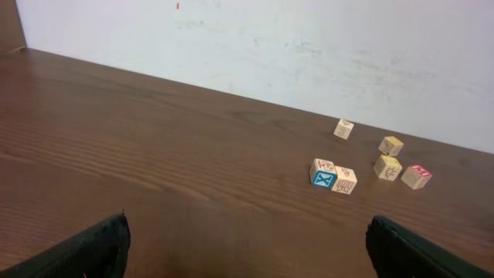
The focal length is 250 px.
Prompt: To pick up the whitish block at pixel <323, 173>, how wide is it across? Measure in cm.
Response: 3.7 centimeters.

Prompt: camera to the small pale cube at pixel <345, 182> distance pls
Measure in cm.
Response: 37.2 centimeters.

